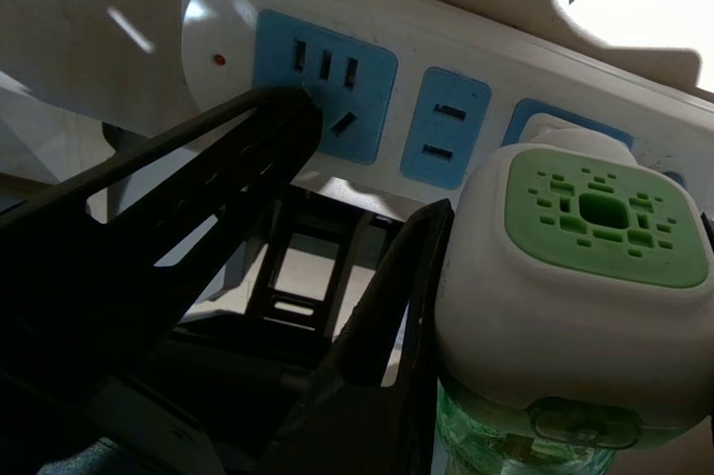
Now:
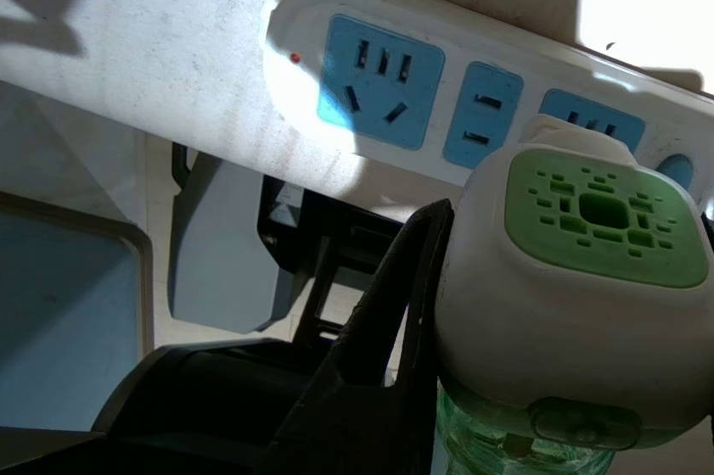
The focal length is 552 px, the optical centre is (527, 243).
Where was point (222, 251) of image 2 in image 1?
hidden
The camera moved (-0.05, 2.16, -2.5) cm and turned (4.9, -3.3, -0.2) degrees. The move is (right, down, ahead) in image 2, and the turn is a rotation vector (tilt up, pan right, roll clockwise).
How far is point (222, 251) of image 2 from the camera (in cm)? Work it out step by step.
In image 1: hidden, so can't triangulate
Estimated depth ≈ 81.1 cm
